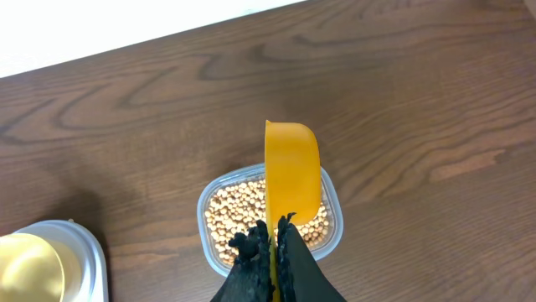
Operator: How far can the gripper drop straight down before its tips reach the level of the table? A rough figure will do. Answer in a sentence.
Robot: I'd estimate 0.29 metres.
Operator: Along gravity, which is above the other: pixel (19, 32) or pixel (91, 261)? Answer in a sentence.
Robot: Pixel (19, 32) is higher.
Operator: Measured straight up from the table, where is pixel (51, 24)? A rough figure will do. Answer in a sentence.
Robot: Its height is 0.08 metres.
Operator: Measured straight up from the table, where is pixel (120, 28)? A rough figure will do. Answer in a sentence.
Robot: It's 0.04 metres up.
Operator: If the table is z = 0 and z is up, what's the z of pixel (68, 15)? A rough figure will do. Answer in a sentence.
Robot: It's 0.08 metres up.
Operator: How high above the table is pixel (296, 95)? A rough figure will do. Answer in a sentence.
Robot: It's 0.00 metres up.
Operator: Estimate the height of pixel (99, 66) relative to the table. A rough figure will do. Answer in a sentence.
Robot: Its height is 0.00 metres.
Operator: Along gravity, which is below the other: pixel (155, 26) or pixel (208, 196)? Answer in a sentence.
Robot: Pixel (155, 26) is lower.
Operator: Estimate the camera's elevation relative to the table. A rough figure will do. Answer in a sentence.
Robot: It's 0.39 metres up.
